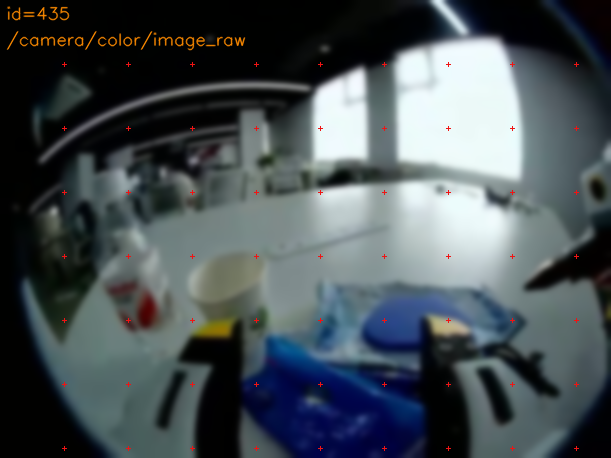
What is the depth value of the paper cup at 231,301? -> 11.8 centimeters
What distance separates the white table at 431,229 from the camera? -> 44.7 centimeters
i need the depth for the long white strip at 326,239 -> 41.2 centimeters
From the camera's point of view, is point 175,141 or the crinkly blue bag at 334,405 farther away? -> Point 175,141
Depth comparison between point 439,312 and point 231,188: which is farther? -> Point 231,188
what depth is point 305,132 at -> 435.4 centimeters
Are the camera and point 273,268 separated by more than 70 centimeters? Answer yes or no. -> No
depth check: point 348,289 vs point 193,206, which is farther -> Point 193,206
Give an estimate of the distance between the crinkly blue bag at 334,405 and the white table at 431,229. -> 45.1 centimeters
